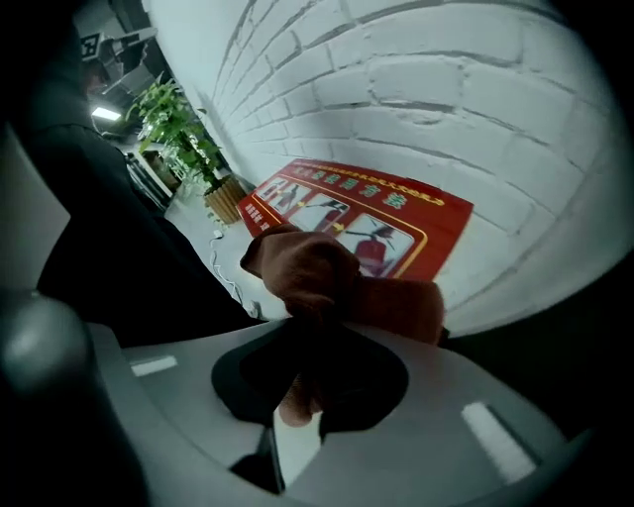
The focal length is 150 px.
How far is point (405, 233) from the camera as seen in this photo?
0.119 m

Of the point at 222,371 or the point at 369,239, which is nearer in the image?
the point at 222,371

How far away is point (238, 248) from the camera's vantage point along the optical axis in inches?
44.45

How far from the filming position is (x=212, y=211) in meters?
1.313

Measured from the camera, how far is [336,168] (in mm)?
219

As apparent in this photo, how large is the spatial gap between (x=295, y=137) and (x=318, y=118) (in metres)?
0.128

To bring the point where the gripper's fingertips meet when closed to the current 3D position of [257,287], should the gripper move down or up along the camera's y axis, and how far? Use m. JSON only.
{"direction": "down", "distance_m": 0.174}

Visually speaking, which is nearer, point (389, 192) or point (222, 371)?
point (222, 371)

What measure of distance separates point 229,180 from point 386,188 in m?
1.449

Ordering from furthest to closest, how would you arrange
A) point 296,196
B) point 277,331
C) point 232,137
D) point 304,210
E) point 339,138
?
point 232,137 → point 339,138 → point 296,196 → point 304,210 → point 277,331

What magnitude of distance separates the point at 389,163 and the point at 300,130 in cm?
24.8

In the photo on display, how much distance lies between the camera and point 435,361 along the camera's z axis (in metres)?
0.047

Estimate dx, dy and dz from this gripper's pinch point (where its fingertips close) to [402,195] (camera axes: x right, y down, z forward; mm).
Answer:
(97, -111, 35)

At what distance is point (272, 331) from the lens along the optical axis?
0.255 ft

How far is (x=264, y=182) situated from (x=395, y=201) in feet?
0.889

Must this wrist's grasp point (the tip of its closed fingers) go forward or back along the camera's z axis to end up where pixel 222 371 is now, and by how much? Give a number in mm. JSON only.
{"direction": "back", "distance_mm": 62}

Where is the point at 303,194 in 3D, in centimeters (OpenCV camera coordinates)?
(-2.0, -8.2, 21.0)

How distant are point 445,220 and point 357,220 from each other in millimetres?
83

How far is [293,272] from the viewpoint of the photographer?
0.329 ft

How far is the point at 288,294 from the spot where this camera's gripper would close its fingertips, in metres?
0.029

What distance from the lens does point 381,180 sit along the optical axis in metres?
0.165

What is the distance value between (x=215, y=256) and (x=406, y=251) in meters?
1.437

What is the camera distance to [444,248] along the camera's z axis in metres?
0.098

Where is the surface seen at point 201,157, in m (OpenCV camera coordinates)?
(-0.959, -0.768, 0.937)

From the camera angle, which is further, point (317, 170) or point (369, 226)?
point (317, 170)

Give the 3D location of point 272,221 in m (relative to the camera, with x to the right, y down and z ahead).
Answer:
(-0.062, -0.041, 0.201)

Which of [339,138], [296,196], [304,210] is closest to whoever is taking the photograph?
[304,210]
